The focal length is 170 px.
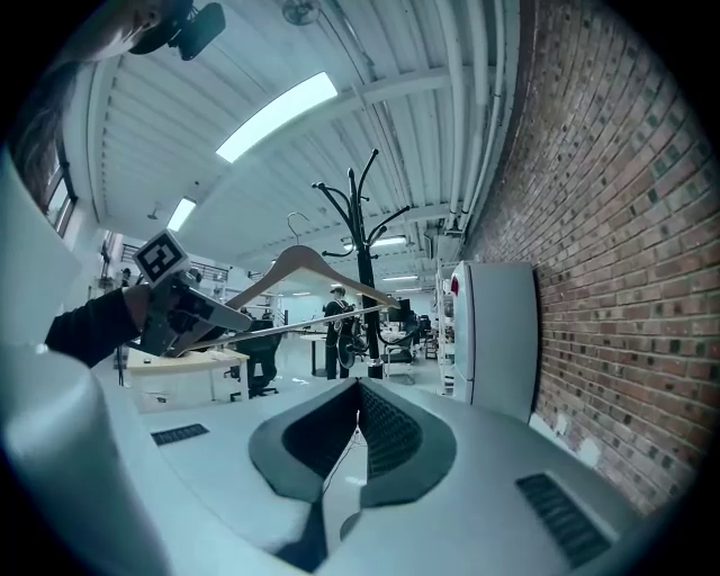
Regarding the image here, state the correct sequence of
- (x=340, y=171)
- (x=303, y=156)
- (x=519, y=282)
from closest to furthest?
(x=519, y=282) → (x=303, y=156) → (x=340, y=171)

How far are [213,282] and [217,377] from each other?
2588 mm

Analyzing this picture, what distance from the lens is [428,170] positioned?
1844 mm

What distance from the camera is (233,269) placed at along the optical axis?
3.959 metres

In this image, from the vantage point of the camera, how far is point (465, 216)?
83.34 inches

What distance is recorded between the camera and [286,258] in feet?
0.856

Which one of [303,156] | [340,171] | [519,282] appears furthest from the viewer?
[340,171]

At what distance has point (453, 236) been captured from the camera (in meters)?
2.823

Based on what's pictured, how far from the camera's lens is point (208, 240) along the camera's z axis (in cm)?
322.3

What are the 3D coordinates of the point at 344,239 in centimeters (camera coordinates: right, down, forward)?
(-33.3, -99.9, 329.4)

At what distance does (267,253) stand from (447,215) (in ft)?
12.592

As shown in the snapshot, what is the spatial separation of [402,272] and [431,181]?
8.305 feet

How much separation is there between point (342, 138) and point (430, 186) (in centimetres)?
137.3

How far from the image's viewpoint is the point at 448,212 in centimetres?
246.4

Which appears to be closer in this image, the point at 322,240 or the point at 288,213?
the point at 288,213

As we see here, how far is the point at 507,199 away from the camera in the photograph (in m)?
1.220

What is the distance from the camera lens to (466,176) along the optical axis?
147.0cm

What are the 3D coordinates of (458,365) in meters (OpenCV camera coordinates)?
(0.806, 0.632, 1.235)

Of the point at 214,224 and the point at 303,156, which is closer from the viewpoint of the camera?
the point at 303,156

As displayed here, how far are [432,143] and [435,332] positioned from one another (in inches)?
162.61

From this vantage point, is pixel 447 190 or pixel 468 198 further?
pixel 447 190

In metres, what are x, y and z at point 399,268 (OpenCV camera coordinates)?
(0.982, -0.533, 4.260)

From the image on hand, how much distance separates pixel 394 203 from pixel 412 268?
2.079m
